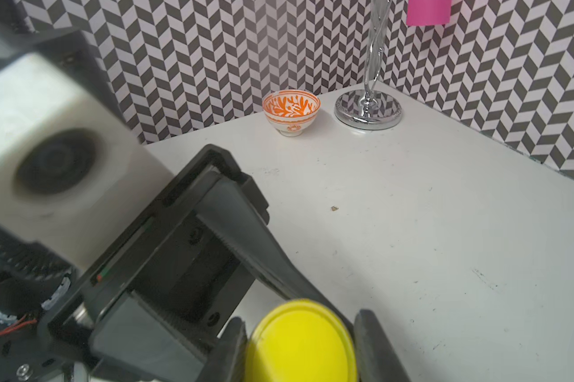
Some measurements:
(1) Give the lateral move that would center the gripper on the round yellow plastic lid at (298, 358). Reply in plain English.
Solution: Maybe 0.003 m right.
